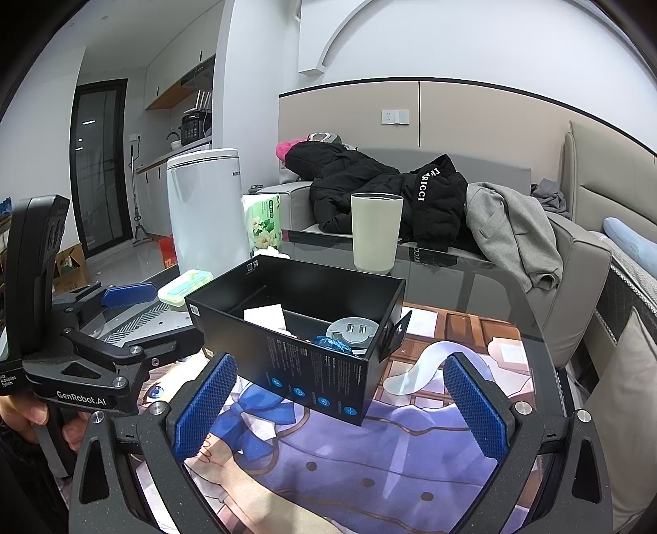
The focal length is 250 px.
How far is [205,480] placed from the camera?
0.12 meters

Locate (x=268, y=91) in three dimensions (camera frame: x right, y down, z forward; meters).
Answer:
(-0.516, -1.382, 1.362)

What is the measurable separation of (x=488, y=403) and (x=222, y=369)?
104 millimetres

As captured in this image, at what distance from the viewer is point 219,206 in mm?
356

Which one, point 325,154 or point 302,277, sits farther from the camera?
point 325,154

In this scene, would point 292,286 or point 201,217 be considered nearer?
point 292,286

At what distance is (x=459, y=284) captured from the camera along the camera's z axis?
0.39 m

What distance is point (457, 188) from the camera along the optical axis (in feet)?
2.33

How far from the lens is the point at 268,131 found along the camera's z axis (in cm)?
151.1

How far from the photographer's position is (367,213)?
36.8 centimetres

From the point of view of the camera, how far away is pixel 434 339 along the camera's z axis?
265 millimetres

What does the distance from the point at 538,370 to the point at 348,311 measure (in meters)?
0.23

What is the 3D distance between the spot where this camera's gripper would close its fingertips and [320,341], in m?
0.09

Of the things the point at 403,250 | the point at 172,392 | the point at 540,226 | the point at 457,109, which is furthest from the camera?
the point at 457,109

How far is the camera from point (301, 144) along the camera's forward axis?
1117 mm

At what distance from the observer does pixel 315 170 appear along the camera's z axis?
1.07m

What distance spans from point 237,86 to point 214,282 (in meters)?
1.63

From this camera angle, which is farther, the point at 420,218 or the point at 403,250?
the point at 420,218

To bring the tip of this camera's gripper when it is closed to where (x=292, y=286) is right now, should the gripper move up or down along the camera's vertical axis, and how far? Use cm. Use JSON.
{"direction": "up", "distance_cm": 3.5}

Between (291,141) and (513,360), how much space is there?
1.56m

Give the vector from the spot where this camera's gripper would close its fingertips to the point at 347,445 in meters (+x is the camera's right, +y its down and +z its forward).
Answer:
(0.004, 0.081, 0.028)

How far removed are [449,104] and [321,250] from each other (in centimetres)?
125.0

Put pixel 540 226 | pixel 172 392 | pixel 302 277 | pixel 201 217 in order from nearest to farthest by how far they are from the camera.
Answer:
pixel 172 392
pixel 302 277
pixel 201 217
pixel 540 226

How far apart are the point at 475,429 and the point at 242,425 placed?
0.556 feet

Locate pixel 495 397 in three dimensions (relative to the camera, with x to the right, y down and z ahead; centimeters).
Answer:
(5.5, 4.0, 7.0)

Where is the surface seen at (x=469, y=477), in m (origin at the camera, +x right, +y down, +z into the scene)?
(0.091, 0.136, 0.121)

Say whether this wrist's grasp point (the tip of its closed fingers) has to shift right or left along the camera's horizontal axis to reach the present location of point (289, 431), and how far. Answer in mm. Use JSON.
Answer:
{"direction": "left", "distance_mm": 40}
